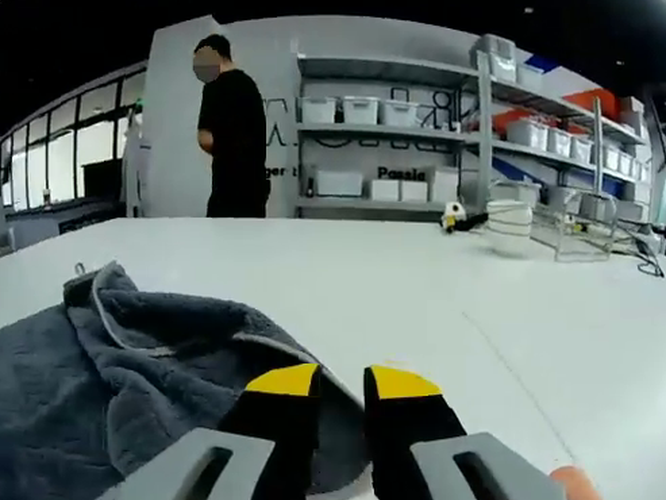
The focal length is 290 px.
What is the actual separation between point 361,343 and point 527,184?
8.958ft

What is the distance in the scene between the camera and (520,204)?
21.91 inches

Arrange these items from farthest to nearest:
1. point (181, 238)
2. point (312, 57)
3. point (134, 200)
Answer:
point (134, 200), point (312, 57), point (181, 238)

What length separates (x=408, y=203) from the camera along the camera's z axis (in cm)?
220.0

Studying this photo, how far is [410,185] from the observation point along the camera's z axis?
7.462 ft

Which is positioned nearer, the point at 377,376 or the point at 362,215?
the point at 377,376

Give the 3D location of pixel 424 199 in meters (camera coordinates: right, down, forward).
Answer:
(0.779, -0.425, 2.311)

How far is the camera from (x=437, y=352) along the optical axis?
266 mm

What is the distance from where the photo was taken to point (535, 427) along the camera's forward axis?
0.481 feet

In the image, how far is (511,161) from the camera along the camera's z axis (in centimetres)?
251.6

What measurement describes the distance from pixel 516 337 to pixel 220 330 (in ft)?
1.03

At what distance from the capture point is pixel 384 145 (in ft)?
8.30

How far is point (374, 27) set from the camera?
7.251 feet

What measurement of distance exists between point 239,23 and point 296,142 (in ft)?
5.04

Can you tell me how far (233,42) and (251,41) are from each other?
0.20 meters

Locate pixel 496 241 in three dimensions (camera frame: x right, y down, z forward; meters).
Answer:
(0.400, -0.018, 0.620)

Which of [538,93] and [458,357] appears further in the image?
[538,93]
